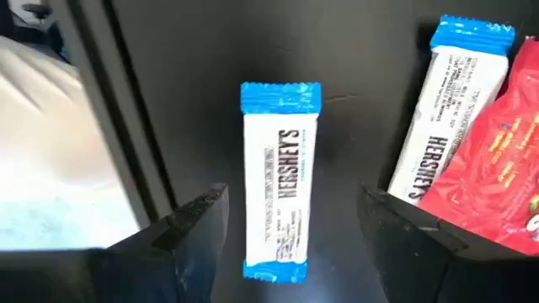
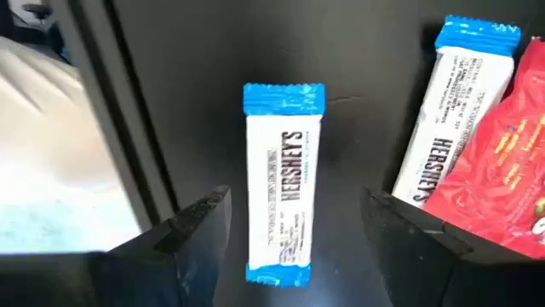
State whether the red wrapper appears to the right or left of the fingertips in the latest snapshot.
right
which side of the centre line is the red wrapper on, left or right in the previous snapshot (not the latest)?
right
